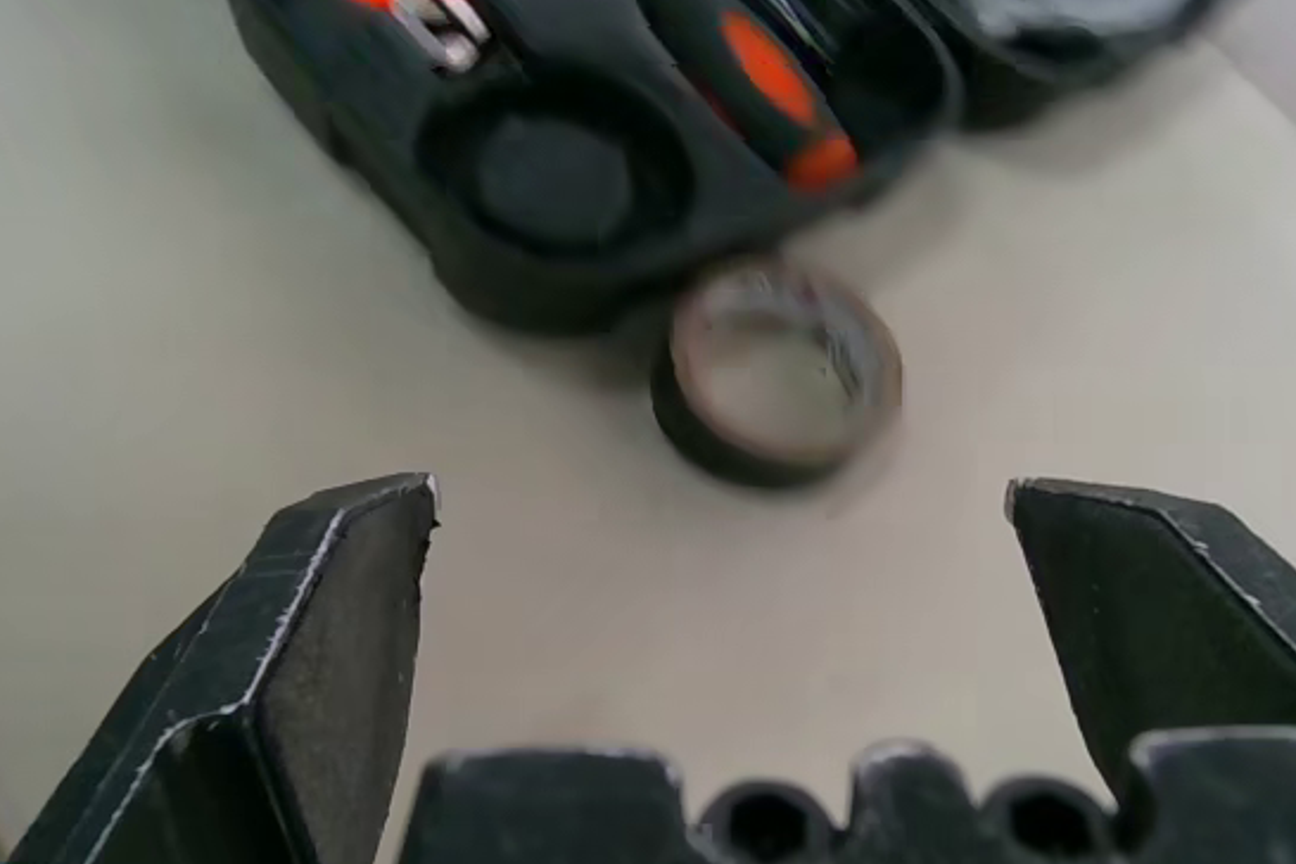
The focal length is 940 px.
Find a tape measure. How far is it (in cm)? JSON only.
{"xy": [777, 373], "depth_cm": 19.9}
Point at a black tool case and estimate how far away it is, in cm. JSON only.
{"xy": [566, 179], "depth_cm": 19.8}
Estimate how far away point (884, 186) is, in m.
0.23
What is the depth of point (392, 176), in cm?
18.4
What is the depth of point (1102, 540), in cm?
8.7
